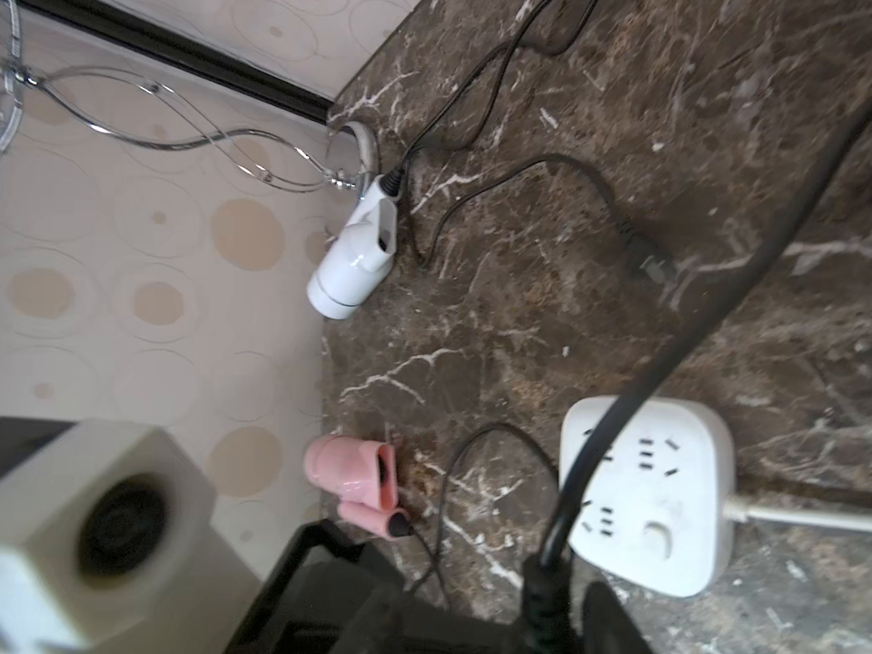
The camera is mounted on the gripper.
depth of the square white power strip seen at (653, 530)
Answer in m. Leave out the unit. 0.227
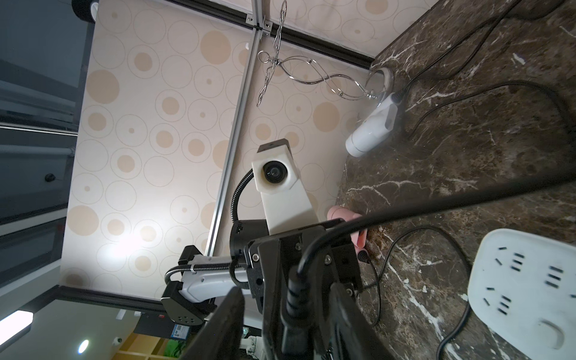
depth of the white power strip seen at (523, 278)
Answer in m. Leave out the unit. 0.189
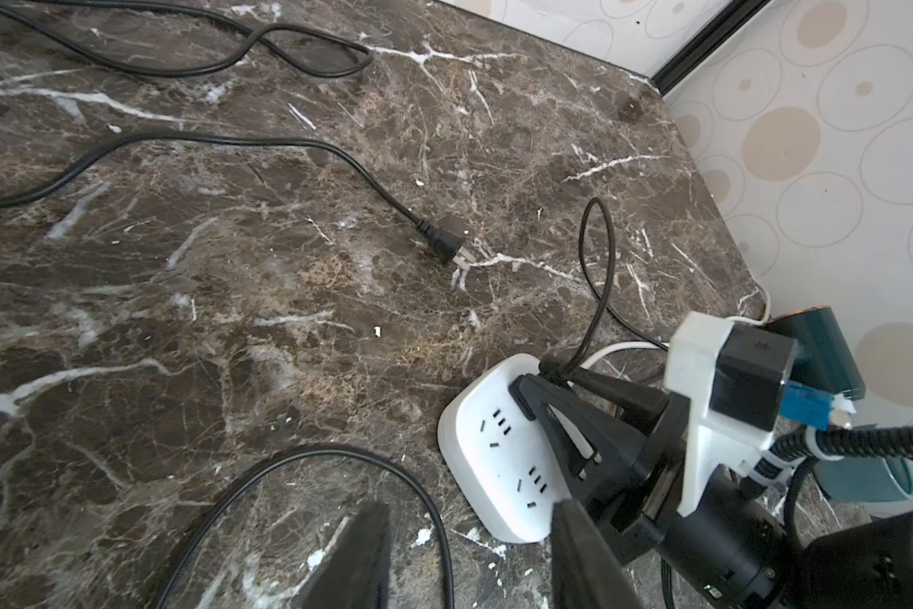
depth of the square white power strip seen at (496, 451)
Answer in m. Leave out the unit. 0.276
